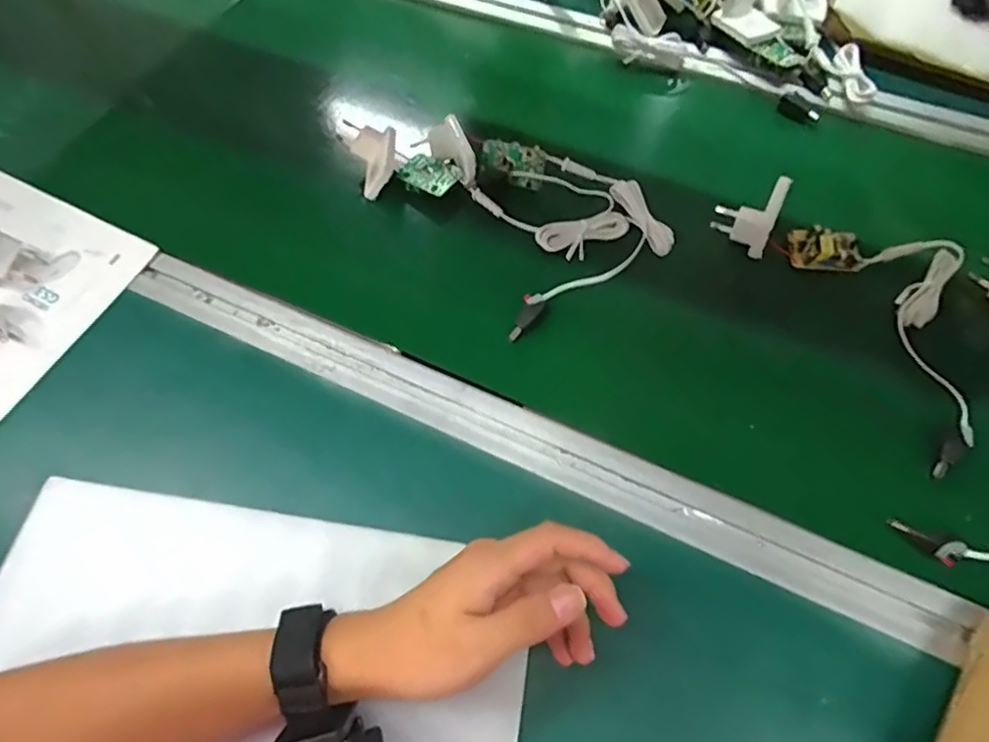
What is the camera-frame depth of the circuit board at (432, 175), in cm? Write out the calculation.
Edge pixels: (402, 164), (457, 184)
Actual size across the view: about 5.0 cm
Size in the image = sqrt((457 - 402)^2 + (184 - 164)^2) = 59 px
Focal length: about 580 px
Distance = focal length * actual size / size in the image = 580 * 5.0 / 59 = 49.2 cm
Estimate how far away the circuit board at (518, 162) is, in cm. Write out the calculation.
Edge pixels: (479, 156), (545, 170)
Actual size across the view: about 5.8 cm
Size in the image = sqrt((545 - 479)^2 + (170 - 156)^2) = 67 px
Distance = focal length * actual size / size in the image = 580 * 5.8 / 67 = 50.2 cm
